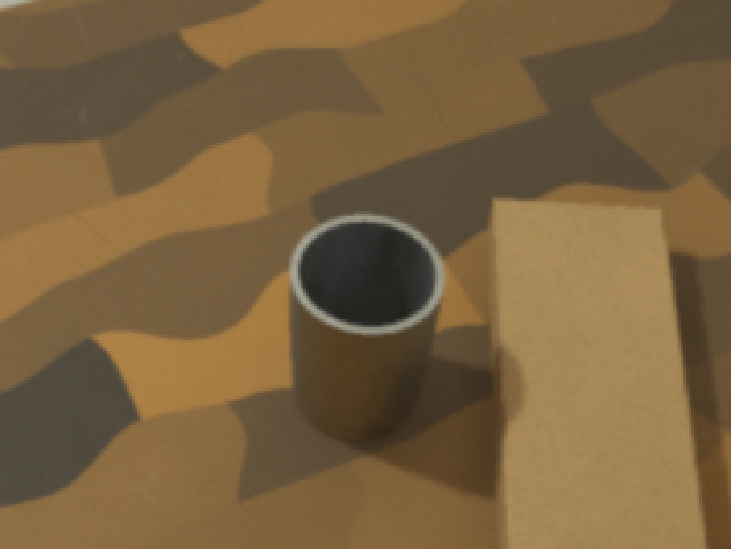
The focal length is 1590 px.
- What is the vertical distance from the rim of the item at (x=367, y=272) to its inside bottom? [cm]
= 4
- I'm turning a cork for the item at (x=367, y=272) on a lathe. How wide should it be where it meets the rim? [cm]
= 3
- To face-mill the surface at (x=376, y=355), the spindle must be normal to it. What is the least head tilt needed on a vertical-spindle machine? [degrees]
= 89
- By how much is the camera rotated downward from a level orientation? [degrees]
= 50
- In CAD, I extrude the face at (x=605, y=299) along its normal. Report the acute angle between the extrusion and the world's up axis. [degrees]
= 0
